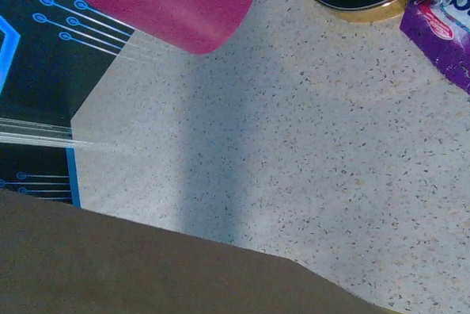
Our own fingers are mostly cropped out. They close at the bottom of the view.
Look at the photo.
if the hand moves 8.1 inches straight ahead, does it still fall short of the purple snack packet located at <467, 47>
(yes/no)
no

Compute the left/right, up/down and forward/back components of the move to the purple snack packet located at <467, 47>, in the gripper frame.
right by 132 millimeters / up by 69 millimeters / forward by 147 millimeters

